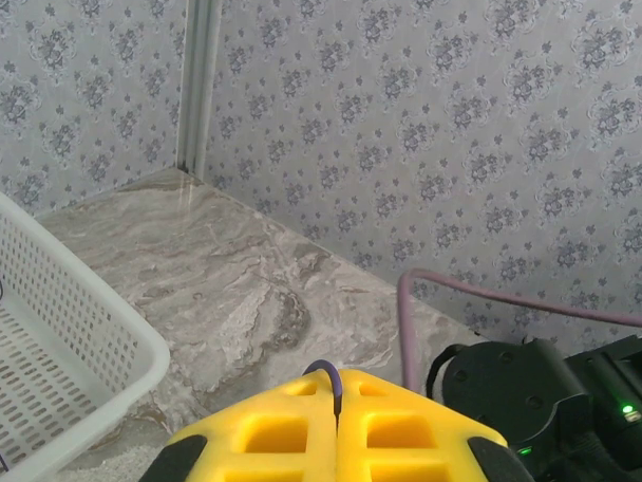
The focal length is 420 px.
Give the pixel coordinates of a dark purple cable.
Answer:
[331, 375]

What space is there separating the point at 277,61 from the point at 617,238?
1.949ft

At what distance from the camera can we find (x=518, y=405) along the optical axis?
0.660 feet

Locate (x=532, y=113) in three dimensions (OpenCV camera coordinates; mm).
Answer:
(292, -175, 559)

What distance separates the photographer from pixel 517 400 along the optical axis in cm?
20.3

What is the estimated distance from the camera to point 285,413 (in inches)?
2.83

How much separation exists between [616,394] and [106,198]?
2.348ft

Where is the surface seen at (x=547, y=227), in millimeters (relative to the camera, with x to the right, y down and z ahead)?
(340, -20, 611)

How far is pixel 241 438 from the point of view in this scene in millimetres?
66

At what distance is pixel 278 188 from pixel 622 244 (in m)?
0.577

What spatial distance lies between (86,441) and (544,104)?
626mm

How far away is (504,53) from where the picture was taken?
0.546m

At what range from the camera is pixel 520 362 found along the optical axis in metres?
0.216

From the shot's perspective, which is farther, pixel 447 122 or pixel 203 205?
pixel 203 205

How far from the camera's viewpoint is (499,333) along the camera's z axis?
715 mm

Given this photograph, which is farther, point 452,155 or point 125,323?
point 452,155

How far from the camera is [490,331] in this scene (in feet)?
2.372

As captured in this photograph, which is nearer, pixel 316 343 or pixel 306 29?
pixel 316 343
